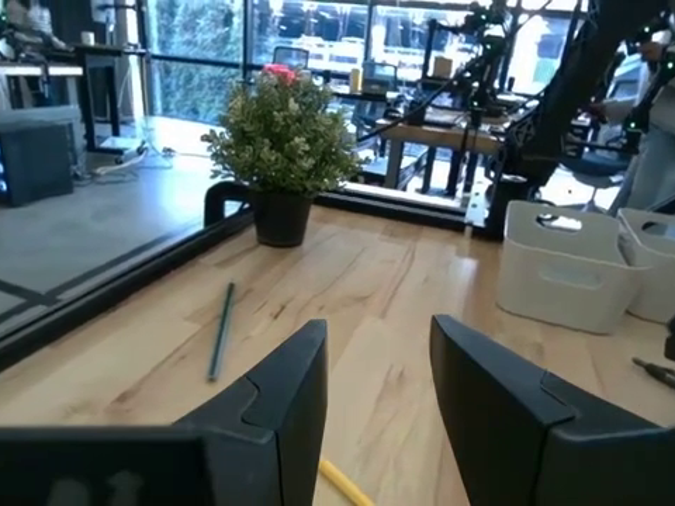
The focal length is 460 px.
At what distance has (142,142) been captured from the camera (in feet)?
15.315

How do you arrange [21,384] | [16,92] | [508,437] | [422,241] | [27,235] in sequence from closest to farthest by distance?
[508,437] → [21,384] → [422,241] → [27,235] → [16,92]

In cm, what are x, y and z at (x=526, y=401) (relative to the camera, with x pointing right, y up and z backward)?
(2.7, -2.1, -6.4)

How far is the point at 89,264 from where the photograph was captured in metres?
2.567

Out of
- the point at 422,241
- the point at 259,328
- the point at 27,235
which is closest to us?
the point at 259,328

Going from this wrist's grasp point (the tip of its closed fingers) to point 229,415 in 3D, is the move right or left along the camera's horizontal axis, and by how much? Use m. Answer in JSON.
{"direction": "left", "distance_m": 0.024}

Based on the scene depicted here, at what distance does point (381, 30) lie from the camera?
373.4 centimetres

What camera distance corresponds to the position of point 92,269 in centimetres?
251.6

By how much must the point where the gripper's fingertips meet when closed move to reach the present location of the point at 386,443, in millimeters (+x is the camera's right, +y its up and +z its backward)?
(24, -112, -205)

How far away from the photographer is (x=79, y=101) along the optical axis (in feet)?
13.081

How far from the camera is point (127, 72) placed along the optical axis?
4.379m

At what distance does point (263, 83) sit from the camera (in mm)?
547

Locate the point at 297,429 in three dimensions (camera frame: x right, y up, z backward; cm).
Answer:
(-0.6, -2.6, -6.7)

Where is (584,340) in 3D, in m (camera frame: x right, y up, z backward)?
(0.251, -0.089, -0.461)

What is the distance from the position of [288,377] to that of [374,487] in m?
0.245

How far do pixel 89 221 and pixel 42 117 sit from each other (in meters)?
1.104

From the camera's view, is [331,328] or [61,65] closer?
[331,328]

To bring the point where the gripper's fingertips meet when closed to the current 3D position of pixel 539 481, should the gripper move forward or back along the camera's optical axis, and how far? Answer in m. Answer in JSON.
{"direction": "back", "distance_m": 0.050}

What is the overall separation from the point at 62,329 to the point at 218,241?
25.1 centimetres

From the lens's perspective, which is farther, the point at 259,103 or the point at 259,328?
the point at 259,103

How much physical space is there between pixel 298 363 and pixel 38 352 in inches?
14.85

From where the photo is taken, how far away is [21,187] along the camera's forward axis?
324.7 cm

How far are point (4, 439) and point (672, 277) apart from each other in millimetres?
587

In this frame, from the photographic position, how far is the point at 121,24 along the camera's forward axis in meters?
4.173

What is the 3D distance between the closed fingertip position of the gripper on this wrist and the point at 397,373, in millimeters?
292

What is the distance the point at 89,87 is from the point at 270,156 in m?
4.304

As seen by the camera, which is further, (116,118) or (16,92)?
(116,118)
